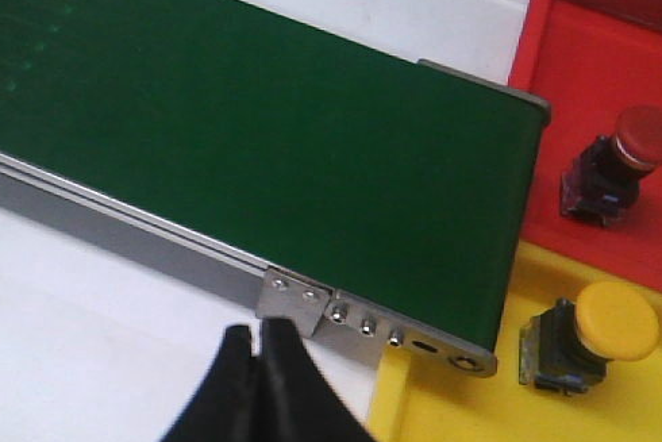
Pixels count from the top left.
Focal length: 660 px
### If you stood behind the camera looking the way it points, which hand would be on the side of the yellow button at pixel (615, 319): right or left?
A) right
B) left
A)

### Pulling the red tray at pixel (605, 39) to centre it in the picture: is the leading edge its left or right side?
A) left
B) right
A)

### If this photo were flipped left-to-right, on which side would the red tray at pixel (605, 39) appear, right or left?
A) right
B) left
B)

